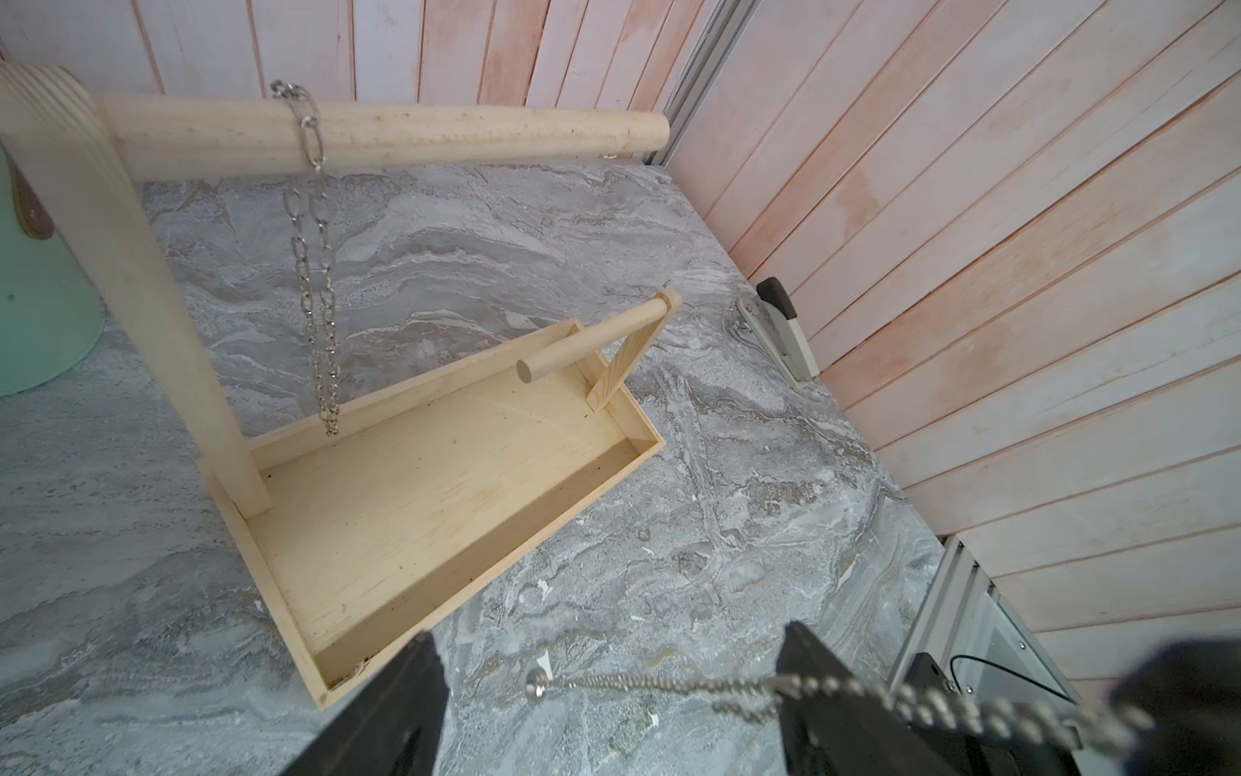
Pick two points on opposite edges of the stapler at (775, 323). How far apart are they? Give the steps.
True size: about 13.3 cm
Edges: (757, 293), (810, 379)
Size in pixels = sqrt((810 - 757)^2 + (379 - 293)^2) = 101 px
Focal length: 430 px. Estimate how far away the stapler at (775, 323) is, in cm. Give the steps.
Distance = focal length * true size / size in pixels = 430 * 13.3 / 101 = 56.6 cm
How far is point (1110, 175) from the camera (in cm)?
43.5
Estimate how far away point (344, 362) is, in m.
0.346
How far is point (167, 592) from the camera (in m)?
0.243
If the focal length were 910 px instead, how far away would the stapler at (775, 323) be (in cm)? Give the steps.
Distance = focal length * true size / size in pixels = 910 * 13.3 / 101 = 119.8 cm
